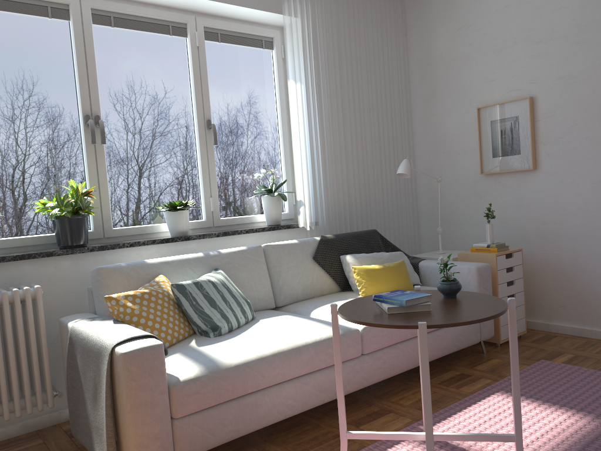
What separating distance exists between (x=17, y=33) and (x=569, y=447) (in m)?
3.45

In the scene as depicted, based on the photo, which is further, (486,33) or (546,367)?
(486,33)

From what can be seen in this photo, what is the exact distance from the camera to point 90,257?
9.63 ft

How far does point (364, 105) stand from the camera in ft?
13.7

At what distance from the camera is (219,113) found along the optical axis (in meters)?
3.73

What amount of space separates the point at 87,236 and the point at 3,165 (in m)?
0.60

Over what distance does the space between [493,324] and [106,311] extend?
7.84 feet

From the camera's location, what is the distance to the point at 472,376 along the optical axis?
3.05 meters

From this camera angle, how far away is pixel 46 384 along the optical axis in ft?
8.52

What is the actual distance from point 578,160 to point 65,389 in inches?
140

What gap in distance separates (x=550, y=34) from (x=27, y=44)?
3380mm

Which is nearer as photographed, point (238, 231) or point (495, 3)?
point (238, 231)

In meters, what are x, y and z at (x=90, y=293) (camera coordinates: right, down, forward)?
(-1.11, 0.31, 2.74)

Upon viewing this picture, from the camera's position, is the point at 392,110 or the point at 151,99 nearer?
the point at 151,99

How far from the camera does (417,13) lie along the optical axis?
4487mm

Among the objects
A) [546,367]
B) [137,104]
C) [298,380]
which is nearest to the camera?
[298,380]

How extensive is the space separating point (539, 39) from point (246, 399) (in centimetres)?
319

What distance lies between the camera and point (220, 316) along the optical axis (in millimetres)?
2601

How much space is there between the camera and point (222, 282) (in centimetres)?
279

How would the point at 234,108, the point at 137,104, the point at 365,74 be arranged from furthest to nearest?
the point at 365,74 > the point at 234,108 > the point at 137,104

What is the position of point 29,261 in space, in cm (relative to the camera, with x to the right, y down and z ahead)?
(-143, 14, 275)

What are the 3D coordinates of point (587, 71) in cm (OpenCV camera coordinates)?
(191, -108, 347)

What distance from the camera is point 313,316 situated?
301 centimetres
